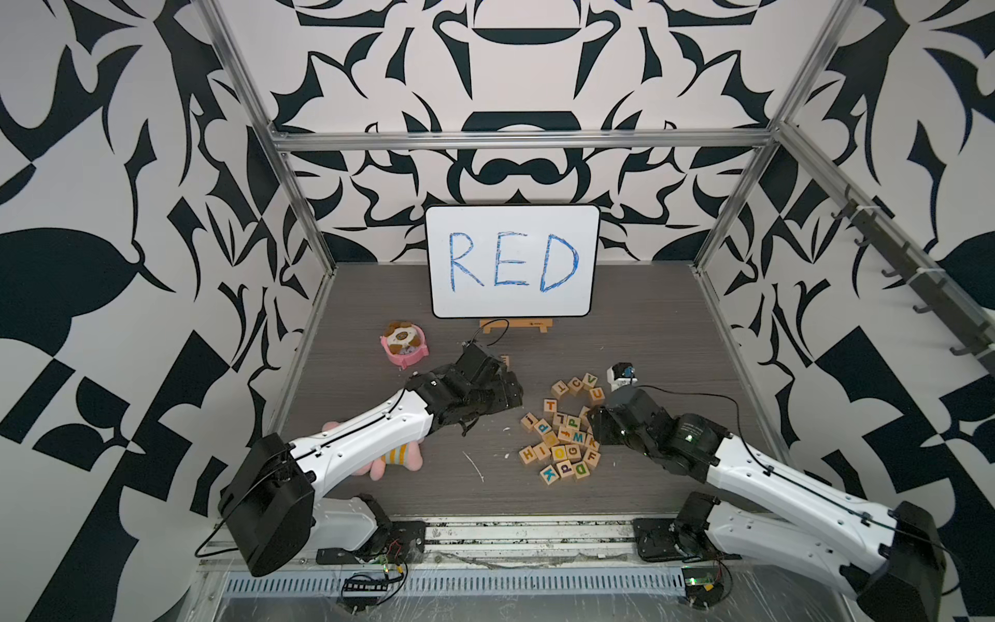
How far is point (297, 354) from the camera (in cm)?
108.6
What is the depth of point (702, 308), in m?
1.137
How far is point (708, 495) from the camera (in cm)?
67.9
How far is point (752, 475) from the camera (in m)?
0.499
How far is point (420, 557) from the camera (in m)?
0.735
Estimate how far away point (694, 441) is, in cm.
54.8
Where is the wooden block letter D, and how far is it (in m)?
(581, 471), 0.815 m
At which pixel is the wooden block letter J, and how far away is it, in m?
(528, 421), 0.886 m
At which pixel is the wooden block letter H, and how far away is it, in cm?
(528, 453), 84.0 cm
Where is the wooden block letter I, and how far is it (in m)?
(541, 451), 0.842 m
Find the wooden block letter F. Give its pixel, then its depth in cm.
(591, 457), 83.3 cm
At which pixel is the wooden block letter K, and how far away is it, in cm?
(549, 474), 81.2 cm
